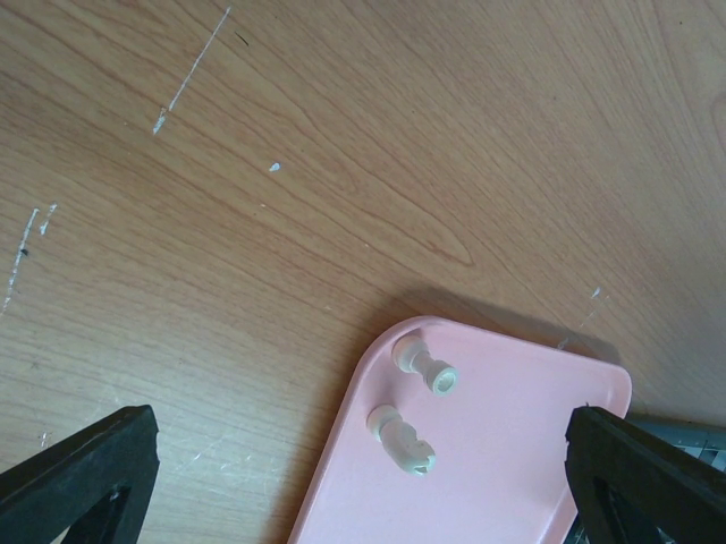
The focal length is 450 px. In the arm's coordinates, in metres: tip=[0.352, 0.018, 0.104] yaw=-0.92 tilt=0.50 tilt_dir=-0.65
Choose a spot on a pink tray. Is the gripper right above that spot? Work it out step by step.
Pink tray: pixel (495, 487)
Where the gripper would land: (253, 300)
Offset right in the picture ≈ 0.142 m
Offset up in the picture ≈ -0.152 m
Picture right, in the arm's axes = (cos(yaw), sin(yaw)) = (cos(-0.92), sin(-0.92)) = (0.606, -0.796)
Picture up, in the arm's axes = (-sin(yaw), cos(yaw)) = (0.796, 0.606)
Move = offset right × picture right + offset up × picture up = 0.142 × (0.606, -0.796) + (-0.152) × (0.796, 0.606) = (-0.035, -0.205) m
Goal = tip + move = (0.352, 0.018) + (-0.035, -0.205) = (0.317, -0.187) m
Length of the move = √((-0.035)² + (-0.205)²) = 0.208 m
Lined up (within 0.02 m)? 0.208 ≥ 0.02, so no
